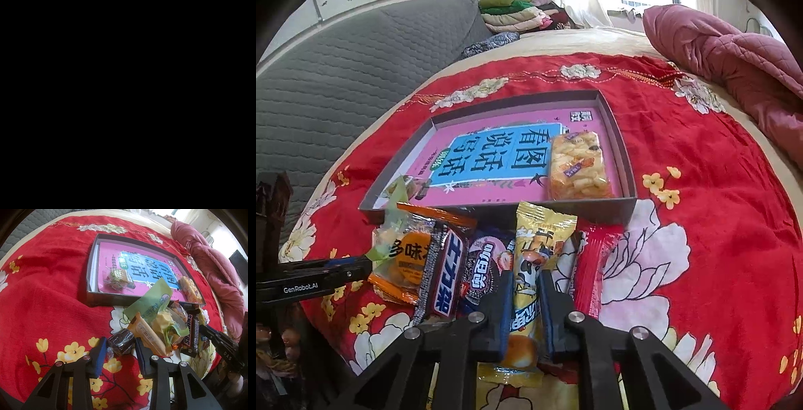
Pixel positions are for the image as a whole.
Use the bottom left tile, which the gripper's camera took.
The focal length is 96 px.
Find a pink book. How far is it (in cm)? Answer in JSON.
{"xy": [108, 255], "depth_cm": 19.3}
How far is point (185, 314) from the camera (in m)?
0.120
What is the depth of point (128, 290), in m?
0.162
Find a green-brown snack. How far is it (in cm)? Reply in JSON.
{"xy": [119, 278], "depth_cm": 13.3}
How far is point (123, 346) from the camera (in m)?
0.107
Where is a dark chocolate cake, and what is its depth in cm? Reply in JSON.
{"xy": [120, 343], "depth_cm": 10.7}
